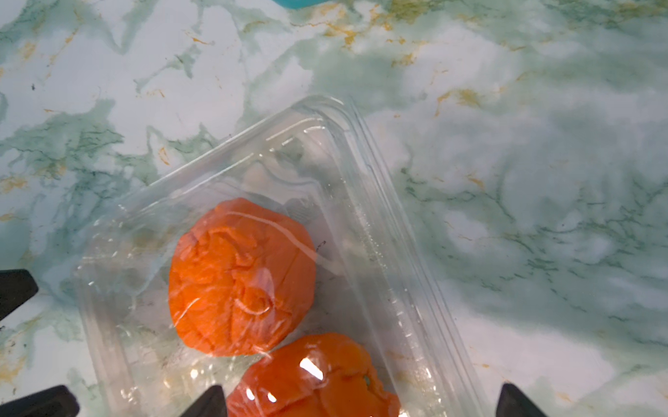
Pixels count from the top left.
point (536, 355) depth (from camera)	152 mm
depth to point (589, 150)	156 mm
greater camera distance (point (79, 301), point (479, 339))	point (79, 301)
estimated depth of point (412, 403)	164 mm
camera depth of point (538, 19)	169 mm
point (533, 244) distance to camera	158 mm
